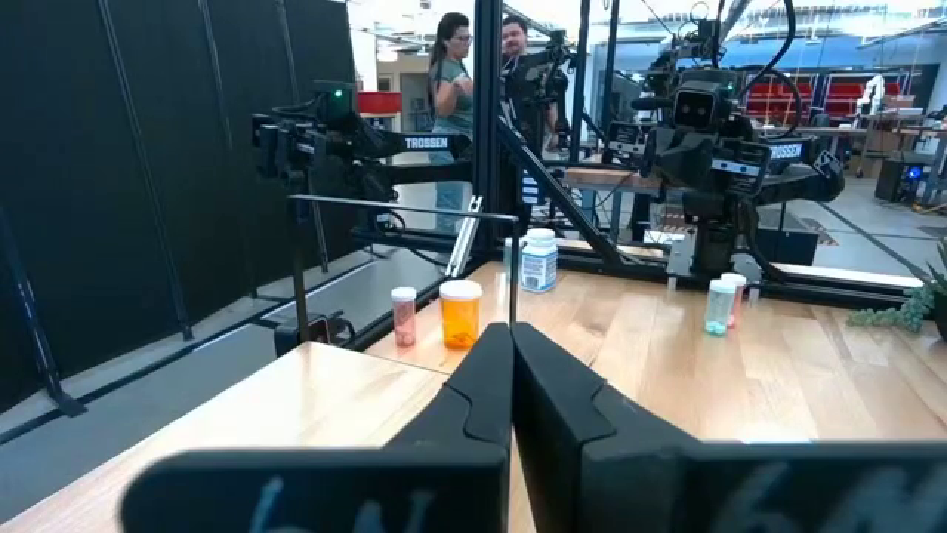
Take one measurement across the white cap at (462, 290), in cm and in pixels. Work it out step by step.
True span ≈ 4.4 cm
Opposite edges: (440, 290), (481, 290)
Apparent span = 481 − 440 = 41 px
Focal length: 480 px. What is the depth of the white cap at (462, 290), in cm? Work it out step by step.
Distance from the camera = focal length × true span ÷ apparent span = 480 × 4.4 ÷ 41 = 51.5 cm
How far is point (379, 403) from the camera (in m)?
0.346
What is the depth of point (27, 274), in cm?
173.6
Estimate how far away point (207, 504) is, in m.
0.035
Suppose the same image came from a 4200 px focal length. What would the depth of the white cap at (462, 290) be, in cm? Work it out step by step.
Distance from the camera = focal length × true span ÷ apparent span = 4200 × 4.4 ÷ 41 = 450.7 cm
